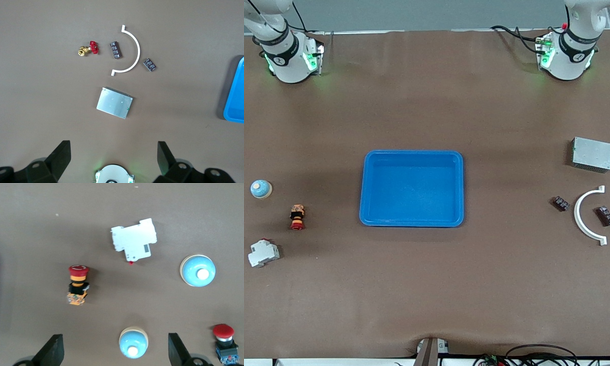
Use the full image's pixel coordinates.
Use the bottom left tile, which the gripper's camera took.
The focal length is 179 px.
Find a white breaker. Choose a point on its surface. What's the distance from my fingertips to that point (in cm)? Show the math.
Where the fingertips would meet: pixel (115, 336), depth ~ 16.4 cm
White breaker: pixel (134, 244), depth ~ 32.2 cm
Ahead = object depth - fingertip depth = 32.2 - 16.4 = 15.8 cm
Right of the fingertips ~ 2.4 cm
Down from the fingertips ~ -10.9 cm
Total distance = sqrt(ahead**2 + right**2 + down**2) = sqrt(15.8**2 + 2.4**2 + (-10.9)**2) = 19.3 cm
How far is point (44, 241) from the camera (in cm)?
37.1
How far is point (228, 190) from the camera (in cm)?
32.0
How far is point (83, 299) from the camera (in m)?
0.370
